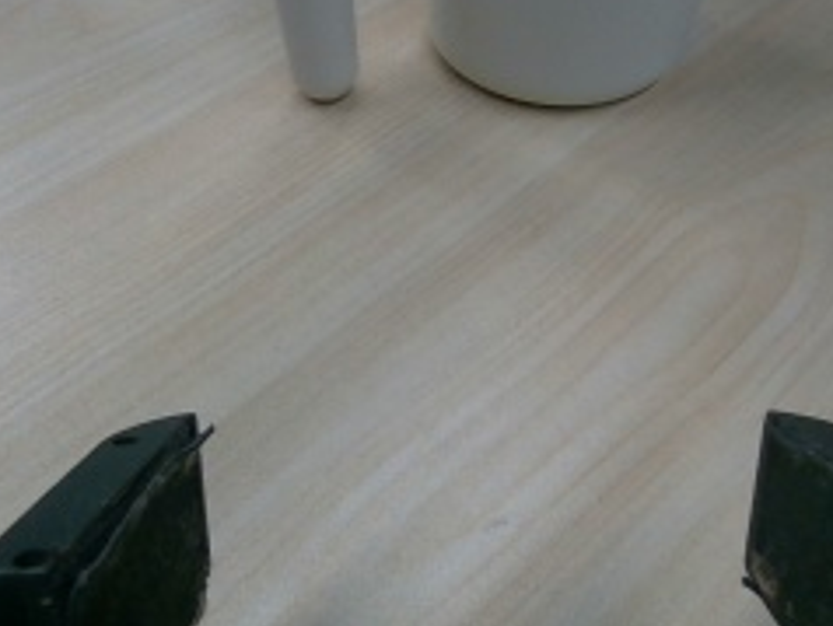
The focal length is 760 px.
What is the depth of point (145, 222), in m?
0.17
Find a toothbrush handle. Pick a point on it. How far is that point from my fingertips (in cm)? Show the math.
Where the fingertips would meet: at (485, 453), depth: about 11.4 cm
Toothbrush handle: at (302, 19), depth: about 17.2 cm
Forward = object depth - fingertip depth = 17.2 - 11.4 = 5.8 cm
Right of the fingertips: about -3.6 cm
Down from the fingertips: about -9.5 cm
Distance = sqrt(forward^2 + right^2 + down^2) = sqrt(5.8^2 + (-3.6)^2 + (-9.5)^2) = 11.7 cm
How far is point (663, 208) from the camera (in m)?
0.17
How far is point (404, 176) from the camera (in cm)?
18.2
